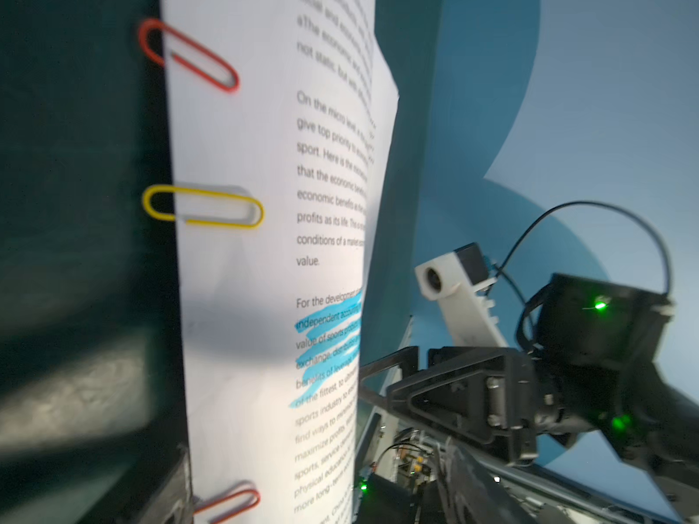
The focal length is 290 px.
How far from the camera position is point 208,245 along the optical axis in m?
0.080

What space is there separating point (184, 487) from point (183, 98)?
0.098 meters

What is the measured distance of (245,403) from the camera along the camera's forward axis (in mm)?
95

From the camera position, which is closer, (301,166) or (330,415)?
(301,166)

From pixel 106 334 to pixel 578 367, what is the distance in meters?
0.295

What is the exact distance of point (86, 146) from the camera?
57 millimetres

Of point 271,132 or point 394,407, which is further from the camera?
point 394,407

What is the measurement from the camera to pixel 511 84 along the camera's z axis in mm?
372

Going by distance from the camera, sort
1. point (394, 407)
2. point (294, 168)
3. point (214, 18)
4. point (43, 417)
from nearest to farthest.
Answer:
point (43, 417)
point (214, 18)
point (294, 168)
point (394, 407)

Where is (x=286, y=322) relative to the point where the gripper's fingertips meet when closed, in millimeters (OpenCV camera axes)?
(-14, -37, 14)

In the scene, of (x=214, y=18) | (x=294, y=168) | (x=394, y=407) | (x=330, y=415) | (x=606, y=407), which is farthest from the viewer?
(x=606, y=407)

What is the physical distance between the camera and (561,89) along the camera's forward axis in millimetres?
362

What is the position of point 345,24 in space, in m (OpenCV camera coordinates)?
(-0.002, -0.081, 0.115)

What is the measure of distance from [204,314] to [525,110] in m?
0.423

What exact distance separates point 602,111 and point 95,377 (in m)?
0.475

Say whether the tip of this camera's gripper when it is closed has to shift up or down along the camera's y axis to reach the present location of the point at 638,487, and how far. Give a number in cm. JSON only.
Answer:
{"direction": "down", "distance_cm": 31.8}

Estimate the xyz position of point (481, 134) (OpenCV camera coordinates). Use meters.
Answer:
(0.162, -0.147, 0.400)

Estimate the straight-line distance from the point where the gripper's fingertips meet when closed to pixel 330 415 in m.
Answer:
0.044

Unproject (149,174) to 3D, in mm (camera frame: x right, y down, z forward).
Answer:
(-49, -20, 69)

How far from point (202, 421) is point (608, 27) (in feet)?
1.521

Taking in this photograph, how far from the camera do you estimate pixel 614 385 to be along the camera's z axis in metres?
0.224

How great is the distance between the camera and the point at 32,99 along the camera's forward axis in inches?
1.91

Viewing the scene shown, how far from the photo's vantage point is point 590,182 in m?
0.386

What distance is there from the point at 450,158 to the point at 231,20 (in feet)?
1.253

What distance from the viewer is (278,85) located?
92mm

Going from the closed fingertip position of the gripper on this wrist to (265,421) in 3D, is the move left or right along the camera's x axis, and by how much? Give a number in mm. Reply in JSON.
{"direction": "left", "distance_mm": 22}

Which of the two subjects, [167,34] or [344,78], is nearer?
[167,34]
